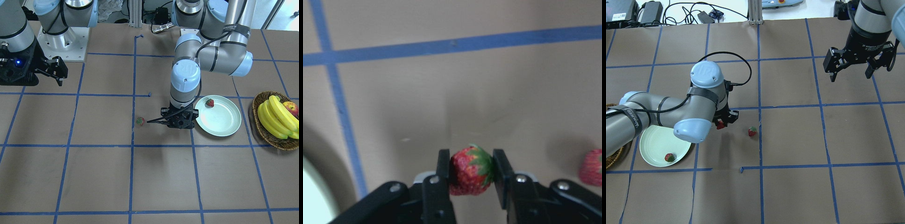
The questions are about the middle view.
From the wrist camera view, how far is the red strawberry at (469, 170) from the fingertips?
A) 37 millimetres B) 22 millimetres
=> B
